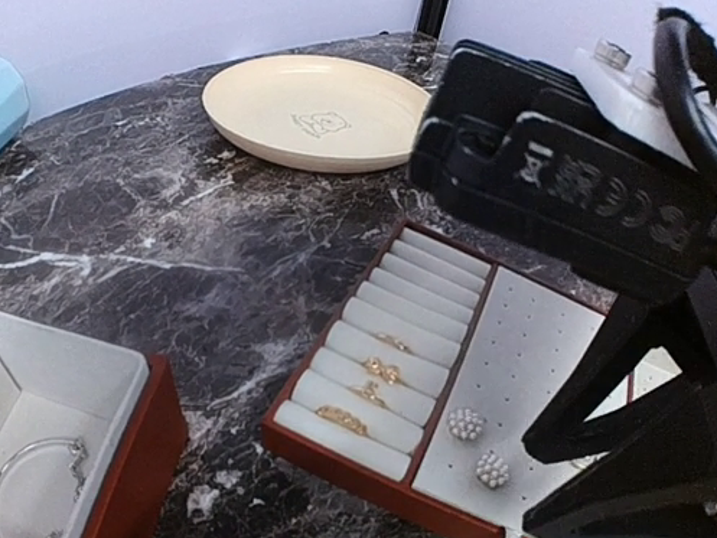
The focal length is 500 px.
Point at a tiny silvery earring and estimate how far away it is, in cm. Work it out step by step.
Position in the image: (465, 423)
Edges: (447, 424), (484, 424)
Size in the image = 484 − 447 = 37 px
Actual size ≈ 1.5 cm
Distance = focal length × actual size ÷ size in the image = 500 × 1.5 ÷ 37 = 20.3 cm
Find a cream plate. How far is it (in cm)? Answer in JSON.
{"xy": [315, 113], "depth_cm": 40.0}
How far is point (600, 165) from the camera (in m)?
0.06
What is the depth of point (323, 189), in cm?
33.4
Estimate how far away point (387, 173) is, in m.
0.36
